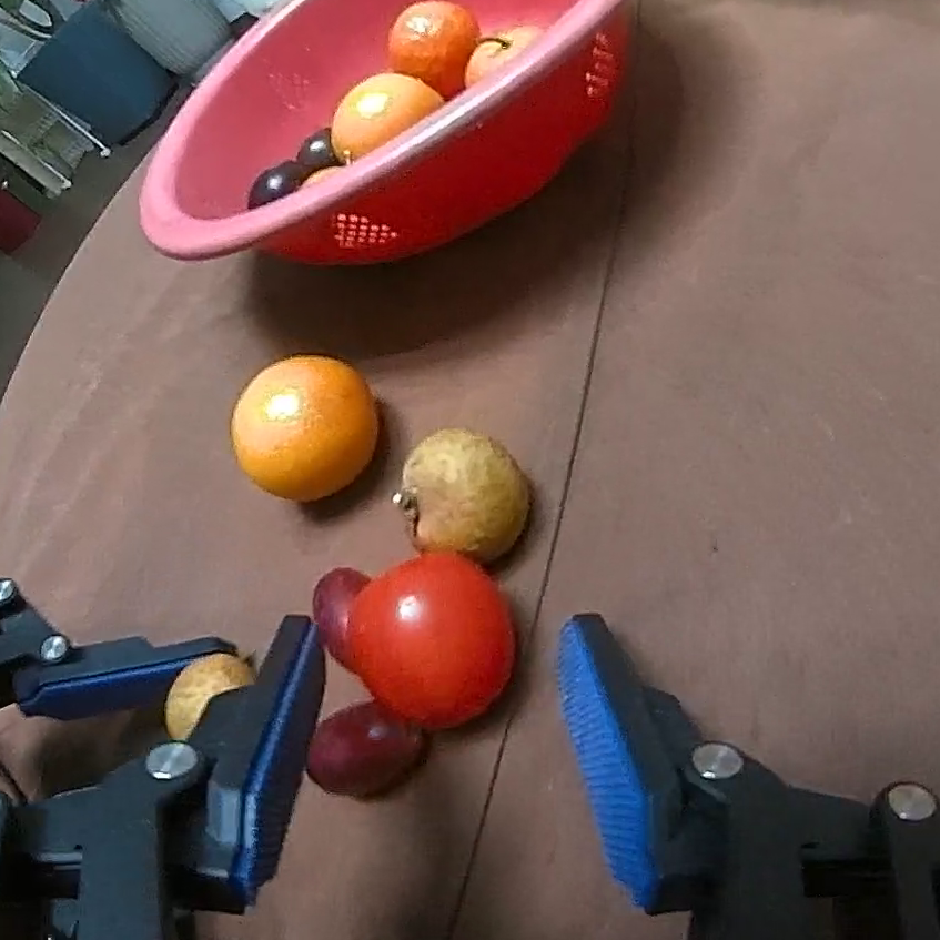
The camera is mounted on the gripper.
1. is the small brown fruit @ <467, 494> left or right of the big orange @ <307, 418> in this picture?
right
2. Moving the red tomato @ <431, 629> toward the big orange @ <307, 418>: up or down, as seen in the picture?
up
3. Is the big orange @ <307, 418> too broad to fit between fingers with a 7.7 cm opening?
no
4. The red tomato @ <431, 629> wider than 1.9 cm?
yes
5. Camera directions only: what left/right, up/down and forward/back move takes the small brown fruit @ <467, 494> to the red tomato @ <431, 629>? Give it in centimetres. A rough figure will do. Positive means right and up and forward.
(-1, -2, -2)
